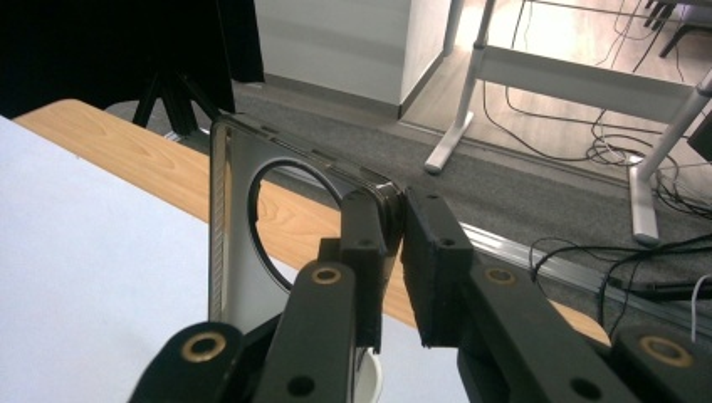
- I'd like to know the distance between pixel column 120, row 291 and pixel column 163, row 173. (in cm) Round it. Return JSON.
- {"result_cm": 19}
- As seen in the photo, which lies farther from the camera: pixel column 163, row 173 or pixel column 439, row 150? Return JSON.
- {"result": "pixel column 439, row 150"}
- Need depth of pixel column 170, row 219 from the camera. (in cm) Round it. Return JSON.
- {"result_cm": 38}
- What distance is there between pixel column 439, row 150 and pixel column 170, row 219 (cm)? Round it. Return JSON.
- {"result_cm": 127}
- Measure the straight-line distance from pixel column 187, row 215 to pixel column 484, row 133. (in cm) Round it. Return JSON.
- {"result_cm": 154}
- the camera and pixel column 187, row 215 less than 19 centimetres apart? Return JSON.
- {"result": false}
